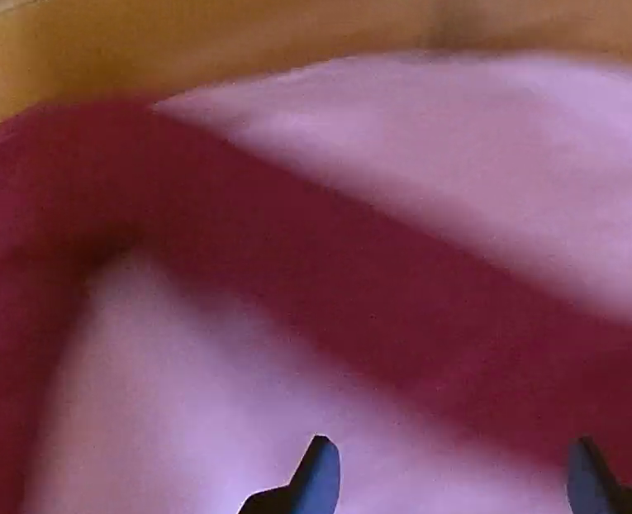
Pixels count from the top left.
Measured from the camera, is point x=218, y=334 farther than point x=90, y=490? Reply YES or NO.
YES

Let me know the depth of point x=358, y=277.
10.2 inches

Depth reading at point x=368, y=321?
9.4 inches

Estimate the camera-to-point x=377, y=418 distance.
8.1 inches

